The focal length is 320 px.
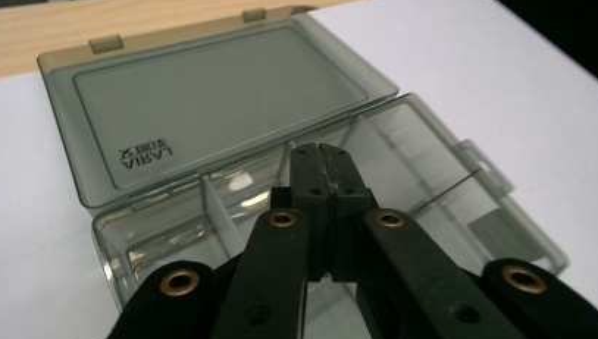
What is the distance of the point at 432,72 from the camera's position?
29.6 centimetres

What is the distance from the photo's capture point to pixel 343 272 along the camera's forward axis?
0.087 metres

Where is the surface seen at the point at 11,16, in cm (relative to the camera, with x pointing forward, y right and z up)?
(24.4, -22.2, 11.8)

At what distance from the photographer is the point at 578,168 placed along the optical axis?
0.894 feet

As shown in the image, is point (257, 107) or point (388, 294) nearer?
point (388, 294)

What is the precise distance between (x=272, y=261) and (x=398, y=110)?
0.598 feet

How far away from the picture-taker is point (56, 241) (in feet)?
0.515

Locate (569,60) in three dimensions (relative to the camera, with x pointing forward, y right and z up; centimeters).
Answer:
(36.7, 31.1, 12.5)

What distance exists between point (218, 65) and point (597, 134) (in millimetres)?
353

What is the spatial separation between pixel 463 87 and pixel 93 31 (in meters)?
0.321

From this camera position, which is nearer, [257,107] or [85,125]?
[85,125]

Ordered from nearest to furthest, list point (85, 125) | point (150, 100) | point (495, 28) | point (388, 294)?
point (388, 294) < point (85, 125) < point (150, 100) < point (495, 28)

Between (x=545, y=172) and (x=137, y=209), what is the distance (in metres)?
0.299

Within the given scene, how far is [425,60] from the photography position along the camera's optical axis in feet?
0.990

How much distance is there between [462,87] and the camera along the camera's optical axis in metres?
0.294

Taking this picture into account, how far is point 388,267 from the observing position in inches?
2.47

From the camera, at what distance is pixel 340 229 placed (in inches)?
3.29
